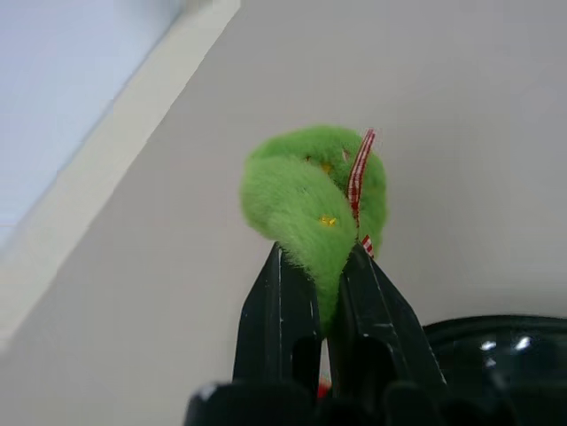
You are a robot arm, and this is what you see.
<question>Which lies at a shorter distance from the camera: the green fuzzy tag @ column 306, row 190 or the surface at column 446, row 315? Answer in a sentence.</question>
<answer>That would be the green fuzzy tag @ column 306, row 190.</answer>
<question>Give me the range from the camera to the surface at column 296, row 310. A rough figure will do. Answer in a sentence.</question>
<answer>It's 6 cm away.</answer>
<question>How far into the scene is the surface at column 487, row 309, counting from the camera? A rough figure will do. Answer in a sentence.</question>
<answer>It's about 16 cm away.</answer>
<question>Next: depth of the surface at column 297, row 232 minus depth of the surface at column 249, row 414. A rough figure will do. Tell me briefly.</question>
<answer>2 cm more distance.</answer>
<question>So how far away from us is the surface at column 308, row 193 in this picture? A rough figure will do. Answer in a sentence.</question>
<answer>Its depth is about 8 cm.</answer>
